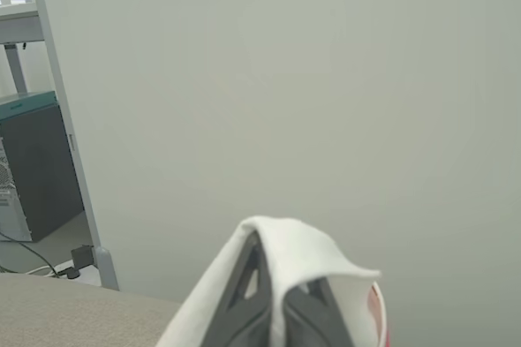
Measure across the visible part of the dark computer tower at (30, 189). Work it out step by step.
Physical size: about 35.8 cm
Endpoints: (9, 117), (44, 235)
Size in the image = sqrt((44 - 9)^2 + (235 - 117)^2) = 123 px
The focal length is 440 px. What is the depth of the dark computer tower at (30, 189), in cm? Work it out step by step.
Distance from the camera = focal length * physical size / size in the image = 440 * 35.8 / 123 = 128.1 cm
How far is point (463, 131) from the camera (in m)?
0.577
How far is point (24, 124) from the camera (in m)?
1.181
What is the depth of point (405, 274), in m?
0.676
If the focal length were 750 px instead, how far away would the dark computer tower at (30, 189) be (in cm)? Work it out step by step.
Distance from the camera = focal length * physical size / size in the image = 750 * 35.8 / 123 = 218.3 cm
